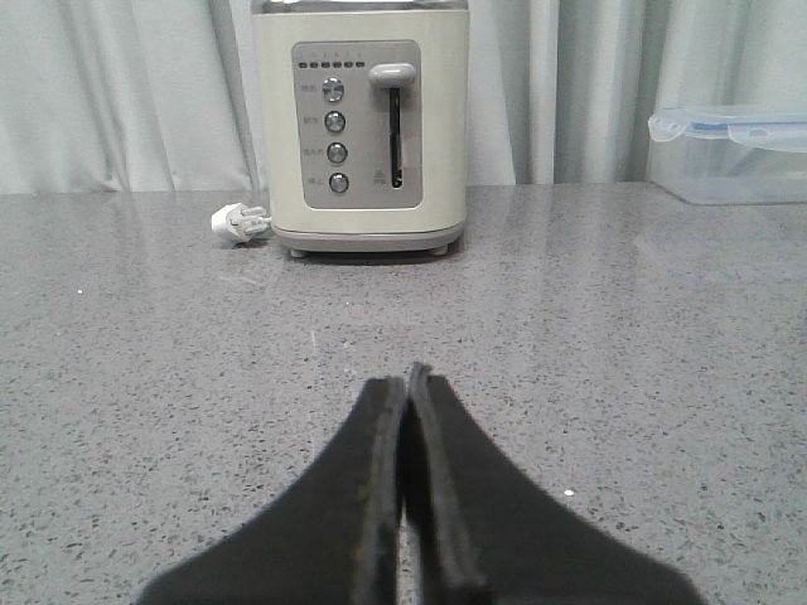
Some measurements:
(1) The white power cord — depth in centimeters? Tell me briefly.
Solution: Measured from the camera, the white power cord is 49.1 centimetres away.
